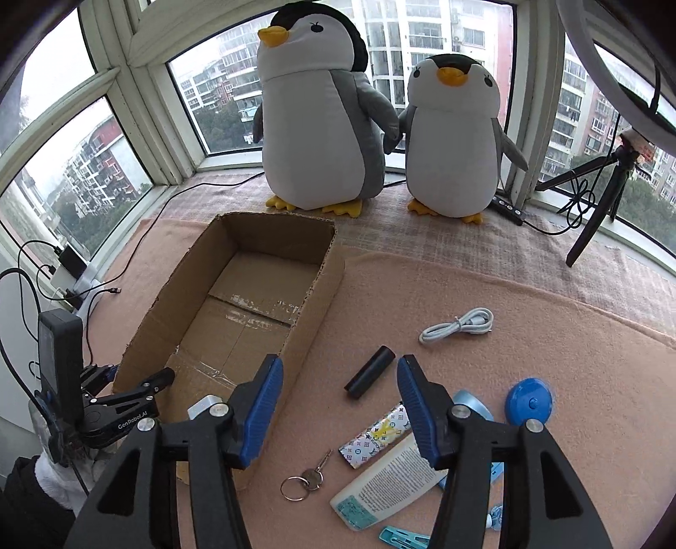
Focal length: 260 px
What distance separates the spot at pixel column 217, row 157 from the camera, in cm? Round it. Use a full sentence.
The range from the camera to the spot at pixel column 217, row 157 is 54 centimetres.

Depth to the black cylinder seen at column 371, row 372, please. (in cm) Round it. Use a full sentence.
The black cylinder seen at column 371, row 372 is at a depth of 21 centimetres.

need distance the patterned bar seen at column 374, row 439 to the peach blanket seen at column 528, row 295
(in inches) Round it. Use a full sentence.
From the patterned bar seen at column 374, row 439 to the peach blanket seen at column 528, row 295 it is 9 inches.

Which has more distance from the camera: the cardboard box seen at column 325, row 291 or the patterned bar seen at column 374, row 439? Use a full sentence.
Between the patterned bar seen at column 374, row 439 and the cardboard box seen at column 325, row 291, the greater distance from the camera belongs to the cardboard box.

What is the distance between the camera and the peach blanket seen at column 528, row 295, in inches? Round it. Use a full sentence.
In camera coordinates, the peach blanket seen at column 528, row 295 has a depth of 9 inches.

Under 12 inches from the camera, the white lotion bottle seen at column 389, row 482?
Yes.

